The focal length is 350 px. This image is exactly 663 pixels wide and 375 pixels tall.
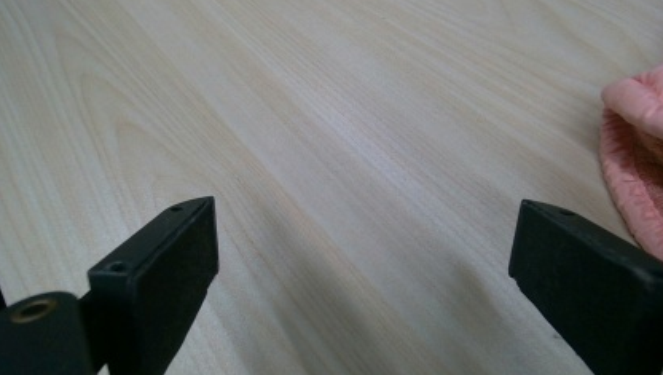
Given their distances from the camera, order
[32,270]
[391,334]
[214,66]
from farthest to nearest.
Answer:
[214,66] > [32,270] > [391,334]

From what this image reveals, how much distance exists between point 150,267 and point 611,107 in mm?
140

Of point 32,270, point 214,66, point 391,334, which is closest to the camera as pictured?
point 391,334

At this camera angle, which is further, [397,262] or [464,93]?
[464,93]

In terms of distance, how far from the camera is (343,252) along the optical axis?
12.5 centimetres

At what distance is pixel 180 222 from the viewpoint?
75 millimetres

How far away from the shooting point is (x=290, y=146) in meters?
0.14

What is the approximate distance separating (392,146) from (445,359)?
0.257ft

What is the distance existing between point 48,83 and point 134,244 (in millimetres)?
166

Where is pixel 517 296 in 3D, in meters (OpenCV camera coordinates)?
(0.061, 0.035, 0.113)

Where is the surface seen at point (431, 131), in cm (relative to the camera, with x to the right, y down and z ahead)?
(4.1, -2.3, 14.2)

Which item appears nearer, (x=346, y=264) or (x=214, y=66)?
(x=346, y=264)

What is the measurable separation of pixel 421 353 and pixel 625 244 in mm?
66

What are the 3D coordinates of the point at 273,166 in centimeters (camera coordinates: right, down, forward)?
(-2.4, -0.8, 14.2)

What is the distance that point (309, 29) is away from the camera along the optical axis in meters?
0.17

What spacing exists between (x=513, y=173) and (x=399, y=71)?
6.6 centimetres

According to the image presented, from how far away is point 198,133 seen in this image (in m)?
0.15

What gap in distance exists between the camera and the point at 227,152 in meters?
0.15

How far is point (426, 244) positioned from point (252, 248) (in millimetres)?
63

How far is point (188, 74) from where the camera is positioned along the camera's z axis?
16.8 cm

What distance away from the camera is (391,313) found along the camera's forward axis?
115mm

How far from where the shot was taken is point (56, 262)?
0.13 meters

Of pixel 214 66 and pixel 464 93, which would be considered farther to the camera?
pixel 214 66
